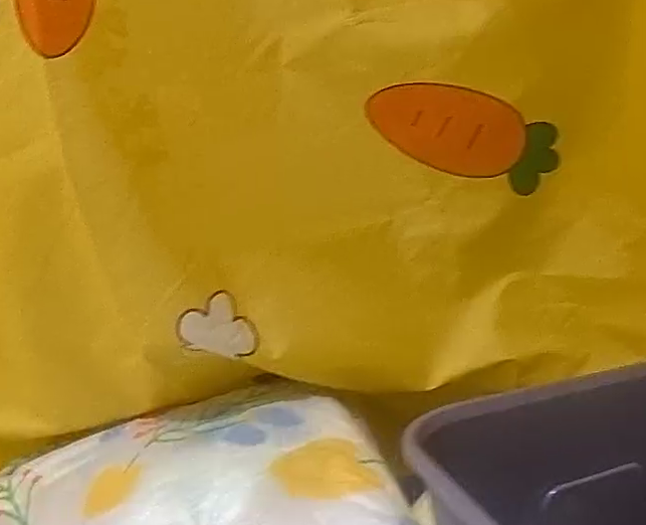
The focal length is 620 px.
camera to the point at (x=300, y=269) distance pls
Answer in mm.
Somewhere near 512 millimetres.

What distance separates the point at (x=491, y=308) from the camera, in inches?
It's about 21.4 inches away.

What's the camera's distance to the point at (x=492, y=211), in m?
Maybe 0.532 metres.

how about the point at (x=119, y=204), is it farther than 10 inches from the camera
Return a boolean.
true

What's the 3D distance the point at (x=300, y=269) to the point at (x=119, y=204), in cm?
Somewhere around 16.1 centimetres.

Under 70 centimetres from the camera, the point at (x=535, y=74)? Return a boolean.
true

